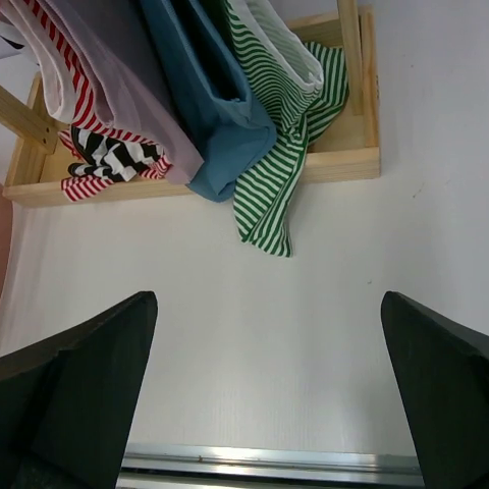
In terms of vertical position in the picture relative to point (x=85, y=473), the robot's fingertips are further up.
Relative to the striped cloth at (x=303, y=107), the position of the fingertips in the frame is lower.
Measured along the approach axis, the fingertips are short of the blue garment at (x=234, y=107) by 24 cm.
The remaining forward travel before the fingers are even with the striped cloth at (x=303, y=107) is 27 cm.
